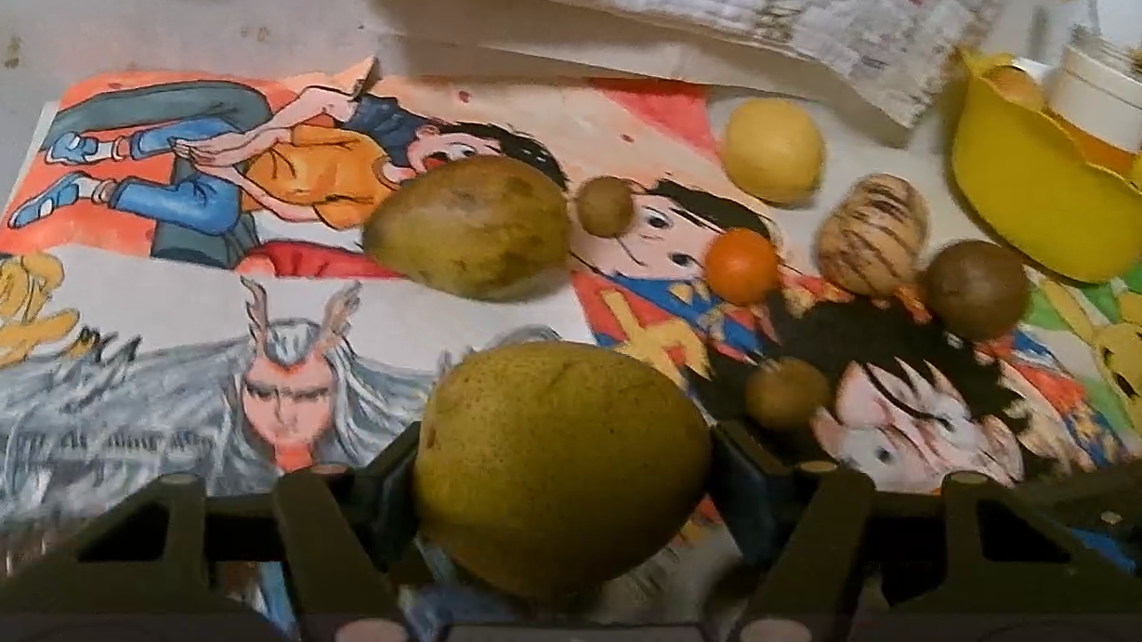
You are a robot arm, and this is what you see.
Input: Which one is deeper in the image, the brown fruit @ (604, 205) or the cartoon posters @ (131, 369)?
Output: The brown fruit
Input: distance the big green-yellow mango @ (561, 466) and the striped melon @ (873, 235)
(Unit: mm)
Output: About 232 millimetres
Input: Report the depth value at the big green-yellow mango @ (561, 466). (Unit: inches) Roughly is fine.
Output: About 4 inches
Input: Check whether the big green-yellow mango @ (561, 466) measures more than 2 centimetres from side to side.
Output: Yes
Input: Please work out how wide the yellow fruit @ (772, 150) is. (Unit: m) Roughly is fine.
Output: About 0.06 metres
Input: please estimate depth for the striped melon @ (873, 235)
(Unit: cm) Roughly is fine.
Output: About 29 centimetres
